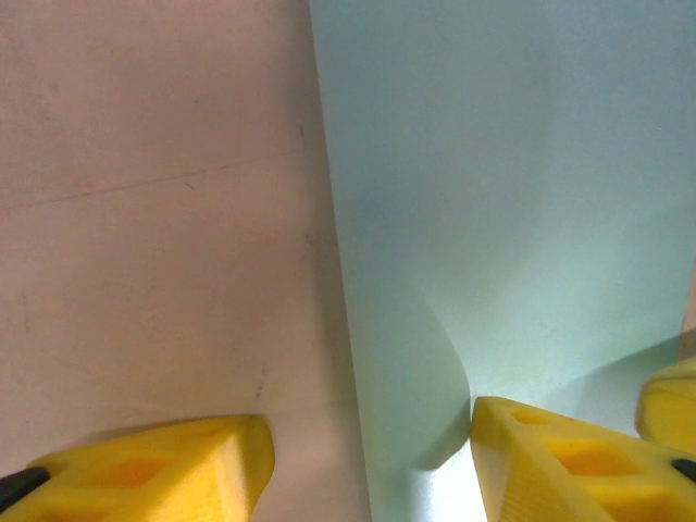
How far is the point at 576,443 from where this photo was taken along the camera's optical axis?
7.0cm

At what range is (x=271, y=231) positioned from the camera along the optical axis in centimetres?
7.5

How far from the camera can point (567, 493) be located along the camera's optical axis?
0.056 meters

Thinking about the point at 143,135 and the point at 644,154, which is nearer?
the point at 143,135

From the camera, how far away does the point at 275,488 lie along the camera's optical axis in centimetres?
9.5

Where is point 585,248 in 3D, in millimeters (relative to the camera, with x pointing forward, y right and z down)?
(95, 53, -3)

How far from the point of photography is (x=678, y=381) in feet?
0.299

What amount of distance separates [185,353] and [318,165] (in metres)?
0.042

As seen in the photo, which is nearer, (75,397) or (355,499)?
(75,397)

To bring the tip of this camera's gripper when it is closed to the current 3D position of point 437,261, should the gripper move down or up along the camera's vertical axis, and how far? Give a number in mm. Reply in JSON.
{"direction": "up", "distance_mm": 35}

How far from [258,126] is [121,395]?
0.055m

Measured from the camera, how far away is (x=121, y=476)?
0.069 meters

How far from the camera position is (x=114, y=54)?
0.200ft

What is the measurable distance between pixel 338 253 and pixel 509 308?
0.042 m

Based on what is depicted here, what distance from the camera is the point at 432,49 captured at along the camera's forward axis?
0.072 m

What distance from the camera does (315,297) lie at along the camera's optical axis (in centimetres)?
8.2

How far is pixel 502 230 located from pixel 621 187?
30 mm

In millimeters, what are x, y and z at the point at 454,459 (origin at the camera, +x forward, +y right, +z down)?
(106, 26, 50)

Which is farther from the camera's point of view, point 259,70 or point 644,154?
point 644,154

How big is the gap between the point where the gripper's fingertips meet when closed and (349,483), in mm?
19

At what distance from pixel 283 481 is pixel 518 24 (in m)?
0.103

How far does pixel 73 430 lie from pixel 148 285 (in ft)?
0.105

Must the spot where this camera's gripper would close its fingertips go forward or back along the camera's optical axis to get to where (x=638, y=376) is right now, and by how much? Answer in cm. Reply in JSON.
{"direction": "forward", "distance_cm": 2.1}

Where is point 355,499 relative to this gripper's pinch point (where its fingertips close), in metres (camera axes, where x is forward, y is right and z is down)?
(0.009, 0.000, 0.023)

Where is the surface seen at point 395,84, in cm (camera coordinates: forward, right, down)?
(7.3, 0.8, -3.0)
